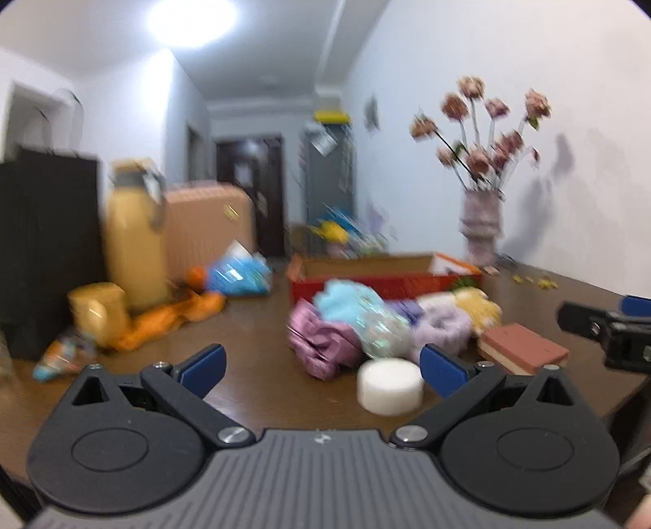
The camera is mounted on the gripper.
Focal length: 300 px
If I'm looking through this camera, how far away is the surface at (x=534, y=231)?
approximately 32.7 in
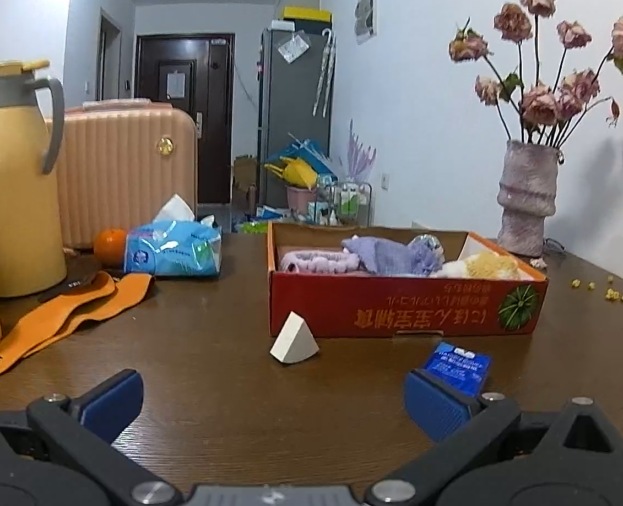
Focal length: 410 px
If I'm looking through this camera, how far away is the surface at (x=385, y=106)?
approximately 83.5 in
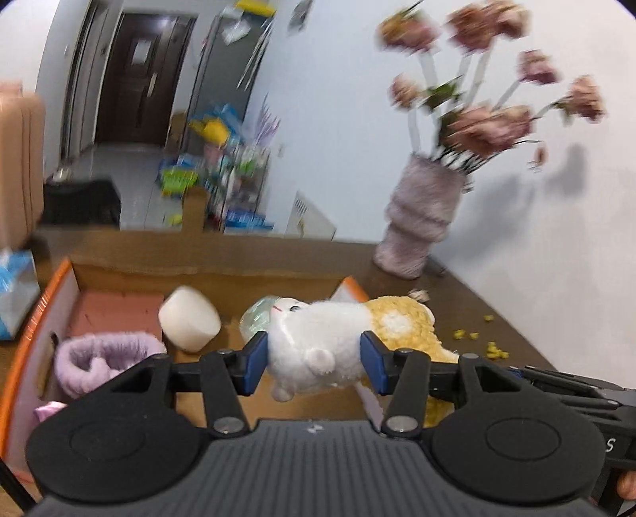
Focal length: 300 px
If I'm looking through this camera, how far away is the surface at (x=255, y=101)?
approximately 90.0 in
